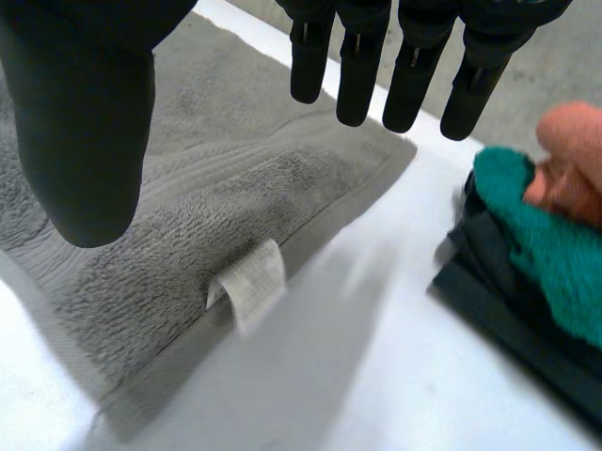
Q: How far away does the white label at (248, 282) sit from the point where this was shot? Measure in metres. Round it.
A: Around 0.19 metres.
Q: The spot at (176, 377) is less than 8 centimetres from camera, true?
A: no
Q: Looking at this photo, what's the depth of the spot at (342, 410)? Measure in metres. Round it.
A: Roughly 0.17 metres from the viewpoint.
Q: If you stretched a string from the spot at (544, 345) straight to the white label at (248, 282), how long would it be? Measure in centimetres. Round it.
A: That's roughly 17 centimetres.
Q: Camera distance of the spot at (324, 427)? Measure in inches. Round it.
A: About 6 inches from the camera.
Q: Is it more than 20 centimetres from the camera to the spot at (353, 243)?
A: yes
